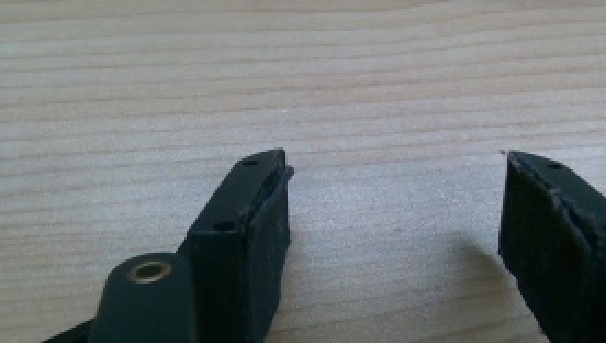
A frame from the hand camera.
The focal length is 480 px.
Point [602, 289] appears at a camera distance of 2.5 inches.
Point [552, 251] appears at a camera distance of 2.9 inches.
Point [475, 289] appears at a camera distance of 4.1 inches.
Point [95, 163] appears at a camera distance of 4.7 inches.
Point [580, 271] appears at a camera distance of 2.6 inches.
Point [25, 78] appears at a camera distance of 5.2 inches.
